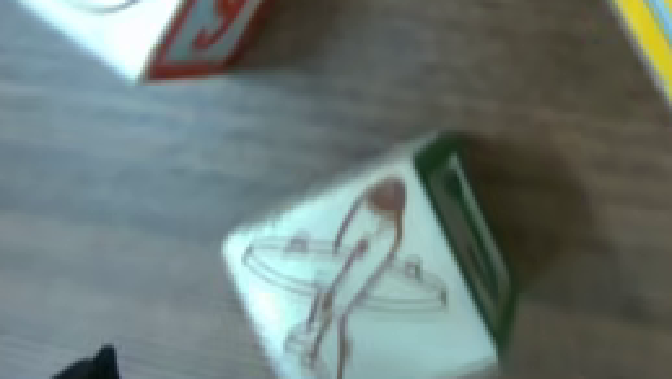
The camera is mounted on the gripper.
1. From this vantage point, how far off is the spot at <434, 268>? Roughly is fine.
0.11 m
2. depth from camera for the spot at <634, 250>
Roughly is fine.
0.13 m
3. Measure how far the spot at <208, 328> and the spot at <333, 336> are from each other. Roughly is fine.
0.05 m
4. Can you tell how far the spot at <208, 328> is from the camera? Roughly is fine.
0.16 m
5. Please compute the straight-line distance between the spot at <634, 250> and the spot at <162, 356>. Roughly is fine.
0.09 m
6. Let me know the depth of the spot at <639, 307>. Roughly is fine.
0.14 m
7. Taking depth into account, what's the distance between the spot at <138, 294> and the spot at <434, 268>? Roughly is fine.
0.07 m
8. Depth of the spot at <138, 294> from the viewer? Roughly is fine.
0.16 m
